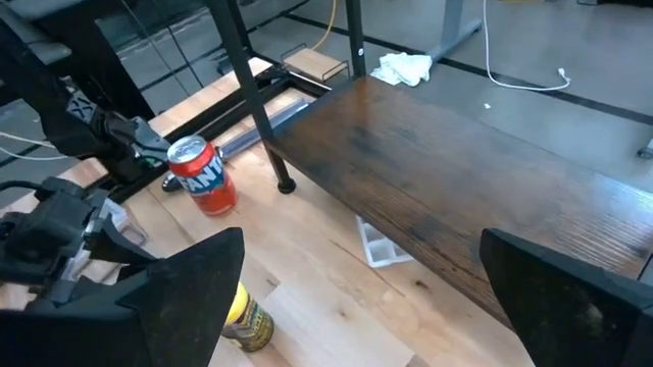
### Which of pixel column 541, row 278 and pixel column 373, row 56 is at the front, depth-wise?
Pixel column 541, row 278.

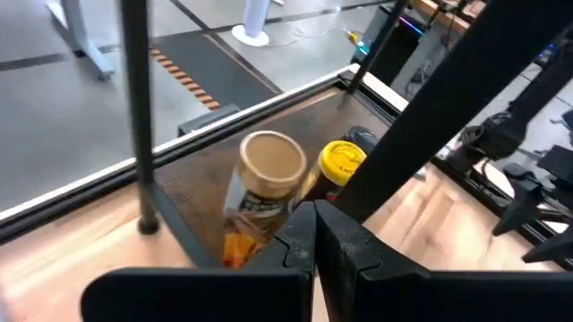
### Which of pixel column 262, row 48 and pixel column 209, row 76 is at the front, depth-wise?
Pixel column 209, row 76.

